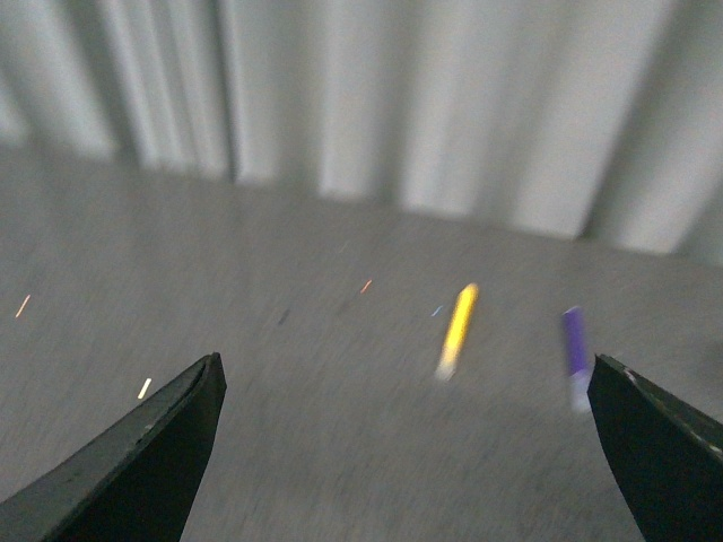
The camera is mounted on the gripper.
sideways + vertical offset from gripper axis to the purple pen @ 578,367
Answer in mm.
193 mm to the right, 210 mm down
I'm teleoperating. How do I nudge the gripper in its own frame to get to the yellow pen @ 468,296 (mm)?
103 mm to the right, 182 mm down, 319 mm forward
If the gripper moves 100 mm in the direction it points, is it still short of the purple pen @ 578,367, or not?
yes
